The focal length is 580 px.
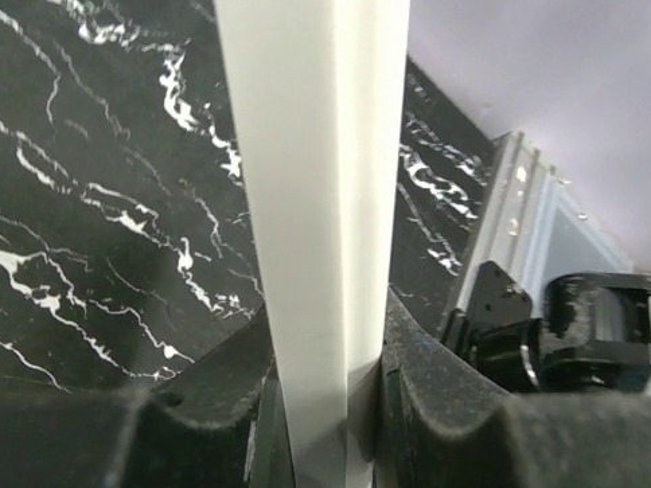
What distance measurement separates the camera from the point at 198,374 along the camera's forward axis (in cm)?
8.7

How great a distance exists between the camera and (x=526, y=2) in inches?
20.83

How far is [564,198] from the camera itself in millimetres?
665

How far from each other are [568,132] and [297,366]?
0.61 m

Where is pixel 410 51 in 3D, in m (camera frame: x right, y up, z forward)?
(0.090, 0.201, 0.596)

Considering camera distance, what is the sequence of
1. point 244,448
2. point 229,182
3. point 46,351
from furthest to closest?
point 229,182 > point 46,351 > point 244,448

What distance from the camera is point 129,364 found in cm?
32.3

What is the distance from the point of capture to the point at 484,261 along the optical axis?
541 mm

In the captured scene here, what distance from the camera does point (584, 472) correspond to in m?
0.03

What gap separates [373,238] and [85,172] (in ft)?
1.02

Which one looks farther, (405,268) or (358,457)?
(405,268)

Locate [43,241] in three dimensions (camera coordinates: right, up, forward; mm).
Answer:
(-152, 2, 318)

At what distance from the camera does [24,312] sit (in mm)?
301

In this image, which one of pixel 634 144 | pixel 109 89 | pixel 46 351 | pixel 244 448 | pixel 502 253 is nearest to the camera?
pixel 244 448

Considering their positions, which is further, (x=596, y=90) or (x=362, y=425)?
(x=596, y=90)

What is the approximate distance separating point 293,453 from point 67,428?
0.232 feet

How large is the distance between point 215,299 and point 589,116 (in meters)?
0.45

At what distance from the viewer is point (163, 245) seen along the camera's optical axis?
358mm

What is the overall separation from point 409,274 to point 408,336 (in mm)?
376

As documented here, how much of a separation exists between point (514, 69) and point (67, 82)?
0.43m

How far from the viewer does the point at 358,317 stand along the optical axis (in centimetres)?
8.0

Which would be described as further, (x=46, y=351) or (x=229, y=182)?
(x=229, y=182)

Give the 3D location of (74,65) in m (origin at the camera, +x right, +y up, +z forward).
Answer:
(-0.156, 0.111, 0.361)
